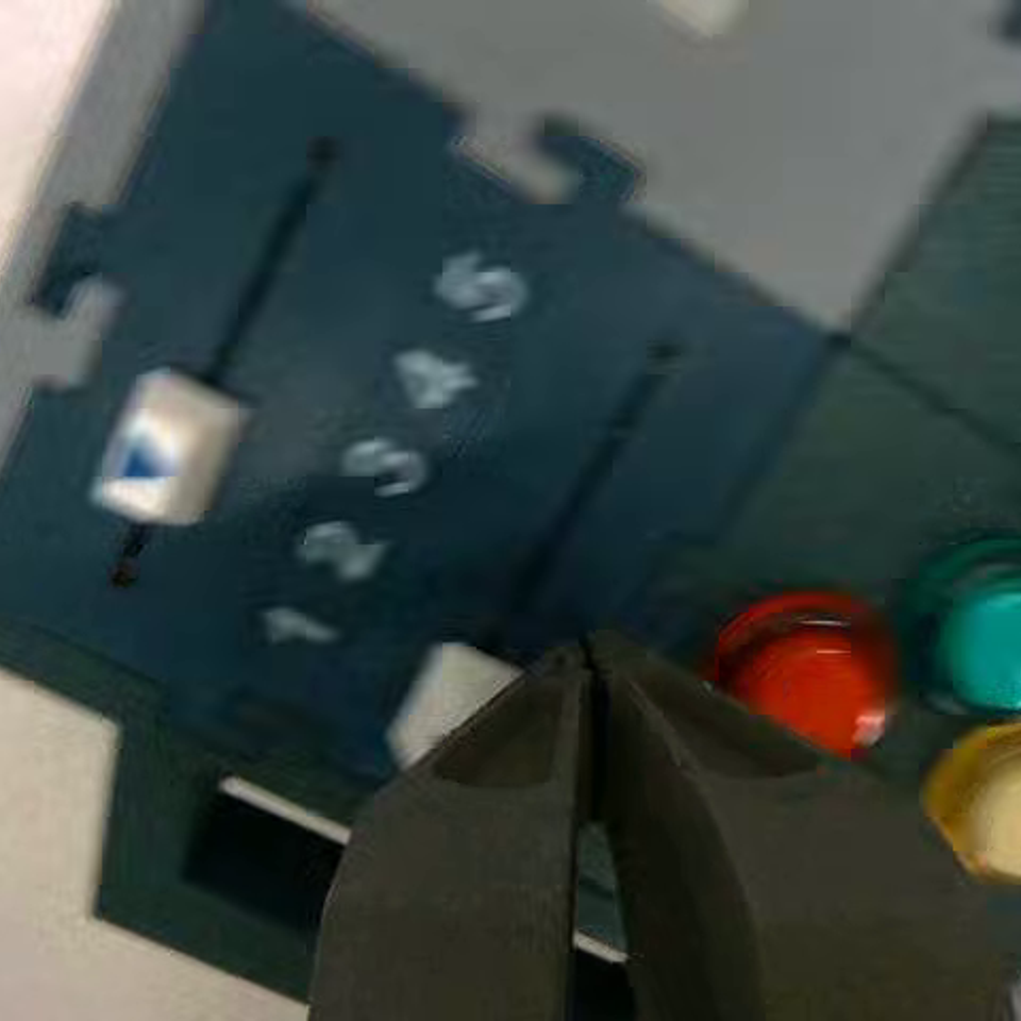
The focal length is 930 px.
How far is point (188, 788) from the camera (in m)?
0.15
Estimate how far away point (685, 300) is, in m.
0.14
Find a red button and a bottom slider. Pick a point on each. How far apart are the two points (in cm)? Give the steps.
Red button: at (809, 668), depth ≈ 14.4 cm
Bottom slider: at (445, 698), depth ≈ 14.3 cm
Gap in the image plane ≈ 5.7 cm
Depth gap = 14.4 − 14.3 = 0.1 cm
Total distance = √(gap in the image plane² + depth gap²) = √(5.7² + 0.1²) = 5.7 cm
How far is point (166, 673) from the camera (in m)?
0.15
